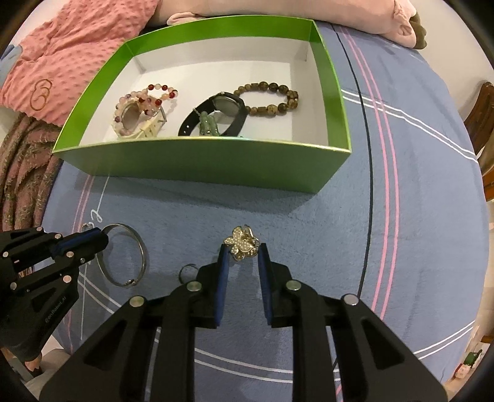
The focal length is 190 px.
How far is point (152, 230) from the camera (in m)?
0.162
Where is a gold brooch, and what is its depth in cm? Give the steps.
Location: (244, 245)
Opposite edges: (233, 229), (251, 257)
Apparent span = sqrt((251 - 233)^2 + (257 - 229)^2) = 33 px
True span: about 2.3 cm
Distance = focal length * true span / apparent span = 190 * 2.3 / 33 = 13.2 cm
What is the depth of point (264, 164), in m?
0.119
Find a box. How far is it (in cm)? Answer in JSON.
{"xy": [295, 151], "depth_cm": 9.8}
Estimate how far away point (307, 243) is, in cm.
14.8
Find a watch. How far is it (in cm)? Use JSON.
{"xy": [230, 105], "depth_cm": 16.7}
